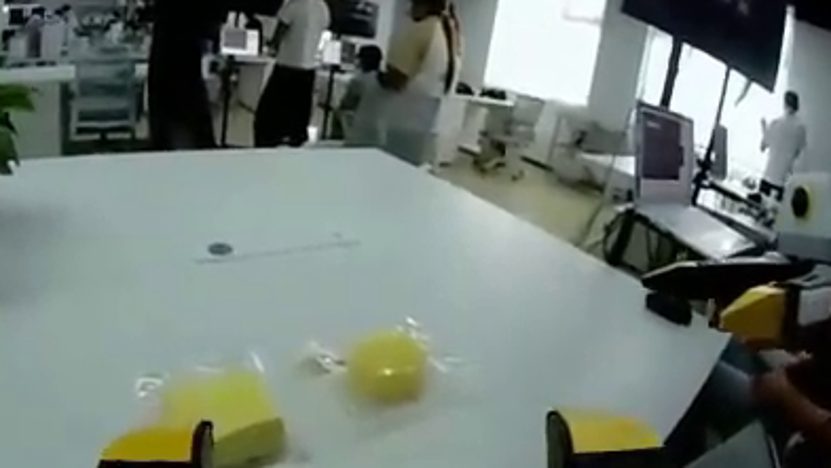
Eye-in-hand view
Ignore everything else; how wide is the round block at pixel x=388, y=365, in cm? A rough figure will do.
9 cm
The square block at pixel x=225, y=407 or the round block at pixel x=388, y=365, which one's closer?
Pretty sure it's the square block.
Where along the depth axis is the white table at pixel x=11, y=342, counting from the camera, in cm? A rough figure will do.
Approximately 36 cm.
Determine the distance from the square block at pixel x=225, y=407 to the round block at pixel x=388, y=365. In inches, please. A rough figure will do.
About 7 in apart.
